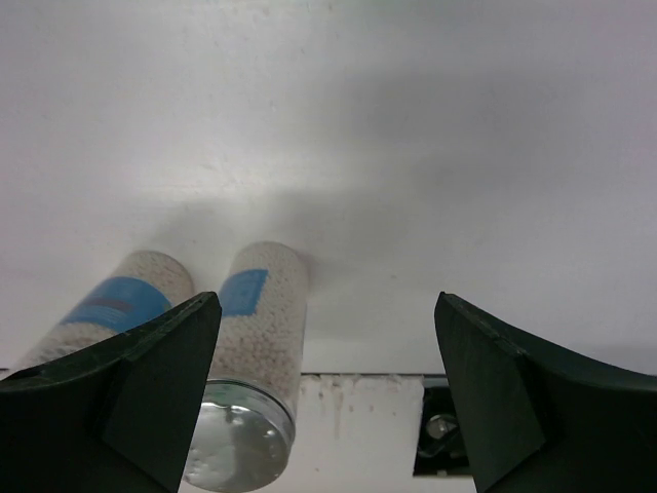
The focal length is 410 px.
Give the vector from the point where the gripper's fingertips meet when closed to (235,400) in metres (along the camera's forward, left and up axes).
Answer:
(0.014, 0.036, -0.042)

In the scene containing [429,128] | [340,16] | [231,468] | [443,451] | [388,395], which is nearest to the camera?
[231,468]

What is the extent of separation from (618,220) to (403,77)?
181mm

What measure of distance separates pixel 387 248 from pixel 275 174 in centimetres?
9.4

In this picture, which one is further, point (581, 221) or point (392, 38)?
point (581, 221)

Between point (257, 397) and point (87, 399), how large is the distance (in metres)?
0.104

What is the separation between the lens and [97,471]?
74 millimetres

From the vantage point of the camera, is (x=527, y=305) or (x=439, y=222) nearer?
(x=439, y=222)

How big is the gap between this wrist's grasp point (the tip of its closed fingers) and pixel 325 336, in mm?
184

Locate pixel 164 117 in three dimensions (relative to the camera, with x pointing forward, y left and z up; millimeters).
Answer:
(255, 102, 81)

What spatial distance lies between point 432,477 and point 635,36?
0.391 meters

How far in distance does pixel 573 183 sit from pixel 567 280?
7.7 cm

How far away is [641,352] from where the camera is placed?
32.6cm

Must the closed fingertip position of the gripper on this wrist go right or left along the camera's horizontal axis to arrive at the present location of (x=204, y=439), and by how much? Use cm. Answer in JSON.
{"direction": "left", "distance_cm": 4.9}

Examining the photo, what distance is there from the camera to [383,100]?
0.248 m

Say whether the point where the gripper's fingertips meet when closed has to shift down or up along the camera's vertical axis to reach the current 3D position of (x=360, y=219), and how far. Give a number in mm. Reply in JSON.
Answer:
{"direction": "up", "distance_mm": 39}

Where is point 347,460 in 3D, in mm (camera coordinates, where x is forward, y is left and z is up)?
(385, -22, -207)

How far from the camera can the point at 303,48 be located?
0.778 ft

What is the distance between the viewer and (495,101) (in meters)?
0.247

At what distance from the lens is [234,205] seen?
0.279m

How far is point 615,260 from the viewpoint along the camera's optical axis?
0.291m

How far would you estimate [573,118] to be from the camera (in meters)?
0.250

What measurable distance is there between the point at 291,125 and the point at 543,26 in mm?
157

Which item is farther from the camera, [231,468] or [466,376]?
[231,468]

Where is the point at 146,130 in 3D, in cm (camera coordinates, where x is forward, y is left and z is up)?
(25.9, 11.5, 7.3)

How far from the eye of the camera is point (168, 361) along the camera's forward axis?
0.343 feet

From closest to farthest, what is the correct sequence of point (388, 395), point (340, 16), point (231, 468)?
point (231, 468), point (340, 16), point (388, 395)
